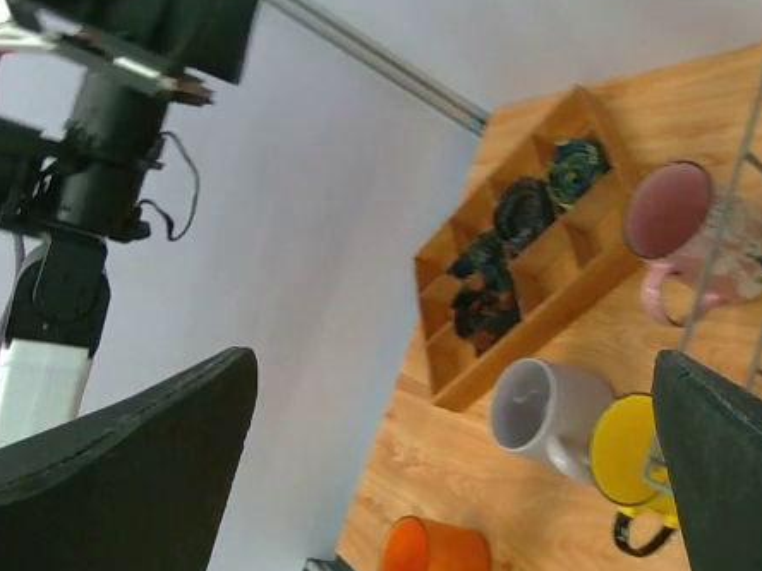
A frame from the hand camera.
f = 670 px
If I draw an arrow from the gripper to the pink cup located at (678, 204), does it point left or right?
right
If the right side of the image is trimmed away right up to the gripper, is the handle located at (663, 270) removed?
yes
